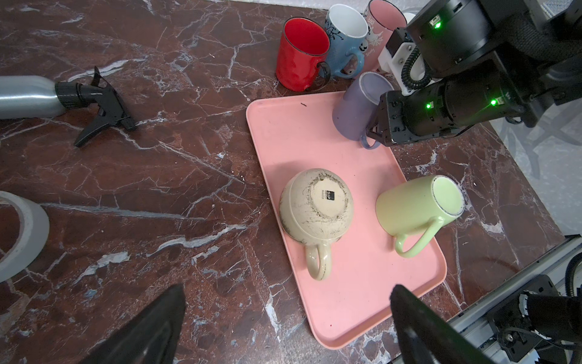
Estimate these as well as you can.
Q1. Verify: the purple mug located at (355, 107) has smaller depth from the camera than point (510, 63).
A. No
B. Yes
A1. A.

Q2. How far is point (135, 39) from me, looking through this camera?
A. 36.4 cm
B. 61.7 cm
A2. A.

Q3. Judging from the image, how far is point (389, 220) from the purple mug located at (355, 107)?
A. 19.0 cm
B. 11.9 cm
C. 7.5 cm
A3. A.

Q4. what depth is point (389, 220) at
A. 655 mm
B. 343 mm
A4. B.

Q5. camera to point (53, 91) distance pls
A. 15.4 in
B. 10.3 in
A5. B.

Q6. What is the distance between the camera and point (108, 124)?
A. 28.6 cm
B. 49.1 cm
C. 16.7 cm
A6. A.

